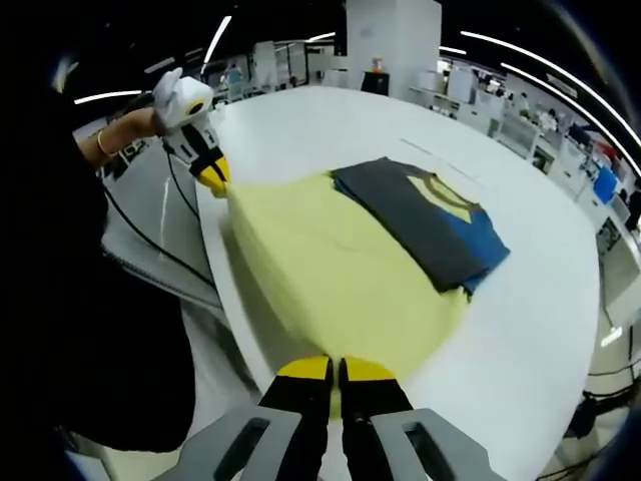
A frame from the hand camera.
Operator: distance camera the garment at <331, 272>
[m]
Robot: 0.240 m
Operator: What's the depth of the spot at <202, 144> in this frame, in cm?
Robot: 23.4 cm
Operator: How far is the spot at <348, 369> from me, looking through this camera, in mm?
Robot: 92 mm
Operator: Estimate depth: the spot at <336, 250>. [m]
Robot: 0.261 m
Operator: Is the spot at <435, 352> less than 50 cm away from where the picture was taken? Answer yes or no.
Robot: yes
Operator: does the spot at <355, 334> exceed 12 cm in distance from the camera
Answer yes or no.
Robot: yes
